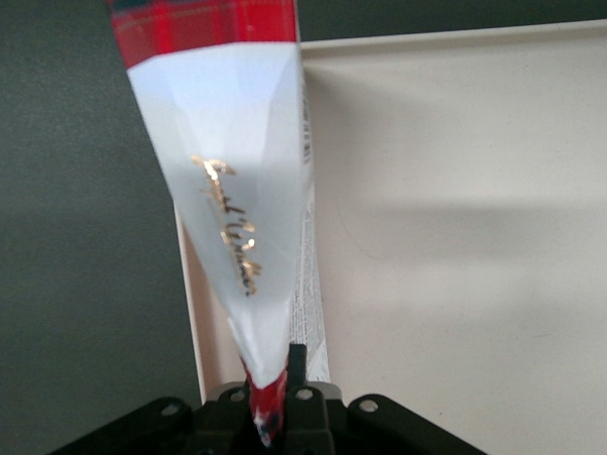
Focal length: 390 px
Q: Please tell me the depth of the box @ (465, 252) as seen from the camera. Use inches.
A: about 8.3 inches
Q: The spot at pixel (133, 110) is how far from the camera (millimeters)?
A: about 200 millimeters
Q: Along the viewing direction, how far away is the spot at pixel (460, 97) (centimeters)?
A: about 20.0 centimeters
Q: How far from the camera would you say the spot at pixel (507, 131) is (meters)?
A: about 0.202 meters
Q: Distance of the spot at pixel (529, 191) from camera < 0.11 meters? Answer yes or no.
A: no
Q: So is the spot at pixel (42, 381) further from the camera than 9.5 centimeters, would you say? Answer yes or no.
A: yes
